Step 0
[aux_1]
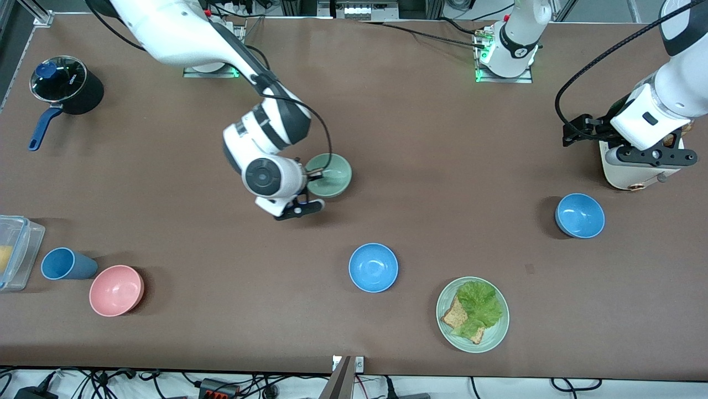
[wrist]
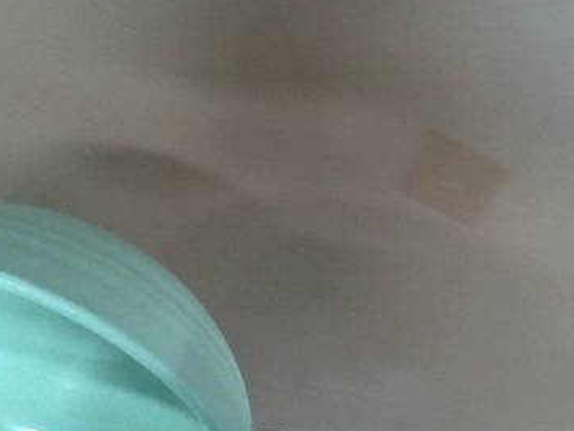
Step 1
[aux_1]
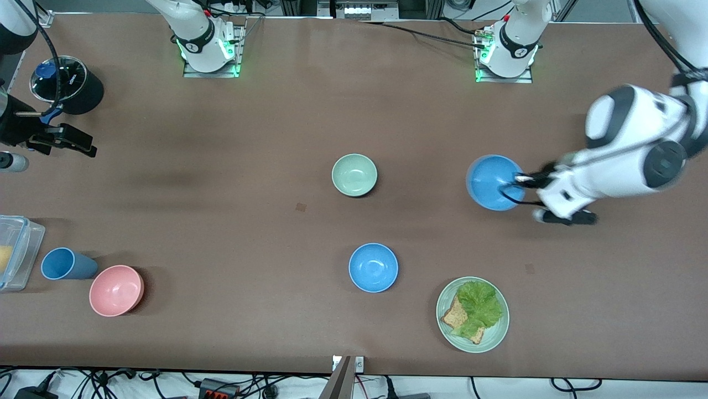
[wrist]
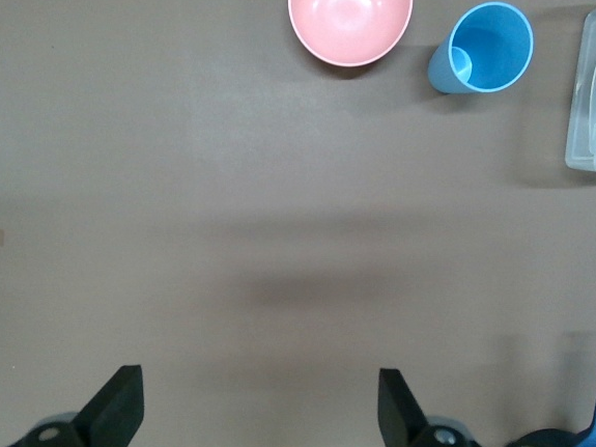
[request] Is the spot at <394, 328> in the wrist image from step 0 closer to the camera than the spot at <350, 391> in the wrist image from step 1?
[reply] yes
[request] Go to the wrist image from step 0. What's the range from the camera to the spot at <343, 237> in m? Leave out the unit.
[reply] 0.221
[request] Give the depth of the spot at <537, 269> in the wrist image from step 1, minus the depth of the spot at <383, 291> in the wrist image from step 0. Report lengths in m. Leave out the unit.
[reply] 0.321
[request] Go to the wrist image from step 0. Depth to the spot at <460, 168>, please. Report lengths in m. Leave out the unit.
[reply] 0.203
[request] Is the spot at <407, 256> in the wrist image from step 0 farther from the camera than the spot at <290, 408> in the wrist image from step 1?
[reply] no
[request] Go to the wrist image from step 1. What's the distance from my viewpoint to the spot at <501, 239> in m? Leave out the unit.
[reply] 0.539
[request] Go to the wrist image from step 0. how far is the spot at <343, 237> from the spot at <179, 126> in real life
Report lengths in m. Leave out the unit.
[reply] 0.069
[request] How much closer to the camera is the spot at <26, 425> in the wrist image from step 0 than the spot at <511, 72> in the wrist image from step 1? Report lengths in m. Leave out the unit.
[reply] 0.222
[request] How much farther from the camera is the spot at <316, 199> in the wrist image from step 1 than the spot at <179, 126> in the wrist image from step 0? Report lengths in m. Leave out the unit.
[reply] 0.312
